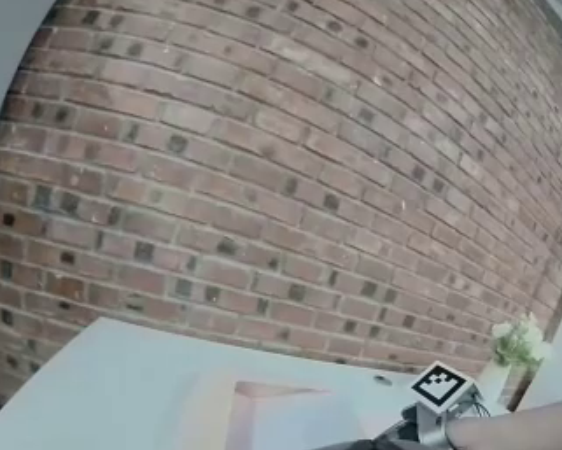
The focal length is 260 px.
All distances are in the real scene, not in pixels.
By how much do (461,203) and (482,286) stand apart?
1.059ft

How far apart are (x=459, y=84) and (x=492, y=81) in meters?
0.17

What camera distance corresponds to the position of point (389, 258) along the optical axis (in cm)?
68.5

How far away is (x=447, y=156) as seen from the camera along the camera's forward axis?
27.44 inches

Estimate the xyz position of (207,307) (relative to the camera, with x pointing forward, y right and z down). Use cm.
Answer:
(62.7, -17.9, 18.3)

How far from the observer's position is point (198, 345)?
586mm

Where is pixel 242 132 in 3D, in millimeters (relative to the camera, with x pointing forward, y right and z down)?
(628, -88, -204)

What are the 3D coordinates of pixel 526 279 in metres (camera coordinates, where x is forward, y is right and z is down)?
(0.775, 0.991, 0.158)

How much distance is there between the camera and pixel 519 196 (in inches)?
29.44

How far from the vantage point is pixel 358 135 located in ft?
2.17

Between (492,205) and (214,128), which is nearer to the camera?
(214,128)

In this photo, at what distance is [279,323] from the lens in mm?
649

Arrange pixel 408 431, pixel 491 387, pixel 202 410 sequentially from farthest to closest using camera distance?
pixel 491 387 → pixel 202 410 → pixel 408 431

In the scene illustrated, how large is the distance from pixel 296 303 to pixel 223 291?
180 millimetres

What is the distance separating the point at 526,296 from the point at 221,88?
129.6cm

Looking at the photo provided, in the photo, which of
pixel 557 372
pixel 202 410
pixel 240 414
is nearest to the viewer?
pixel 202 410

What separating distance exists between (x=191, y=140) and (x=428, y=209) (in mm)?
618

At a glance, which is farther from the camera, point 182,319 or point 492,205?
point 492,205

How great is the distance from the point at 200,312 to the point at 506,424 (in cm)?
63.2

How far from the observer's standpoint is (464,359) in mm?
747

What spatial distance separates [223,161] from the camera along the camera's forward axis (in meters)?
0.62

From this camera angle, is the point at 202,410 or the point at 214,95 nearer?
the point at 202,410

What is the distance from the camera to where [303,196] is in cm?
64.9
